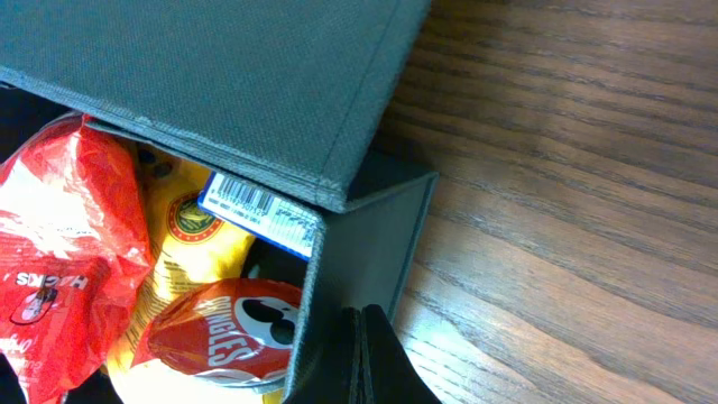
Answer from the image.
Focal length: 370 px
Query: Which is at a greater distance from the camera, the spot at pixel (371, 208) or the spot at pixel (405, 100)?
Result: spot at pixel (405, 100)
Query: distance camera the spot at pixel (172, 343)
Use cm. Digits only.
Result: 12.1
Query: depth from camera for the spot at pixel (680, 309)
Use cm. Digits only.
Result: 11.2
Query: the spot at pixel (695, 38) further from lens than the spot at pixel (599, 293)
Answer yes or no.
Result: no
